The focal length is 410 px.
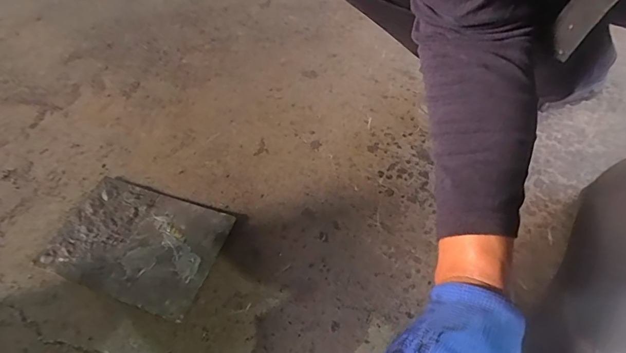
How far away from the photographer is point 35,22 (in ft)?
2.594

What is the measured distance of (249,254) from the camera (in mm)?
479

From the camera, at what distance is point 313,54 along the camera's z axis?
0.729 metres

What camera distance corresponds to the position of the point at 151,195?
1.694 feet

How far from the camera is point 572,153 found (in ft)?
1.932

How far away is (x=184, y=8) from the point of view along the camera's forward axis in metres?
0.820

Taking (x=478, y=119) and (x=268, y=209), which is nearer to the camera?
(x=478, y=119)

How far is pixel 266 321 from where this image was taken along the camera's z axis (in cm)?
43.1

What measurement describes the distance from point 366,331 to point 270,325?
0.332ft

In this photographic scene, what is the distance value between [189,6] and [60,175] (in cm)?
45.3

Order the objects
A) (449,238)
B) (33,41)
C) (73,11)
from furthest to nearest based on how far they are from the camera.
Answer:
(73,11), (33,41), (449,238)

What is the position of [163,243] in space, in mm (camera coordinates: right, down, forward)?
(-175, 78, 478)

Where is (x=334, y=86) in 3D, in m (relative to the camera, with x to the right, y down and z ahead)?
(0.035, -0.148, 0.674)

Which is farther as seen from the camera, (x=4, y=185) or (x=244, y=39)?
(x=244, y=39)

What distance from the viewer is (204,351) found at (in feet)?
1.343

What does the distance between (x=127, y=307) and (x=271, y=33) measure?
0.544 meters

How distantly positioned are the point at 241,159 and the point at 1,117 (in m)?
0.348

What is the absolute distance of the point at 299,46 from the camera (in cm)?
74.8

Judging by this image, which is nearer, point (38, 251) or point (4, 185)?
point (38, 251)

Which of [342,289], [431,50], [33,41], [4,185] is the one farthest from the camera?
[33,41]

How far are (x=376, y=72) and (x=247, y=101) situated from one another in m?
0.226

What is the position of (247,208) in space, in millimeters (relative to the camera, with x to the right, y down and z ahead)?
(-82, 40, 518)

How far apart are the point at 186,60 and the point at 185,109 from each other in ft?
0.410
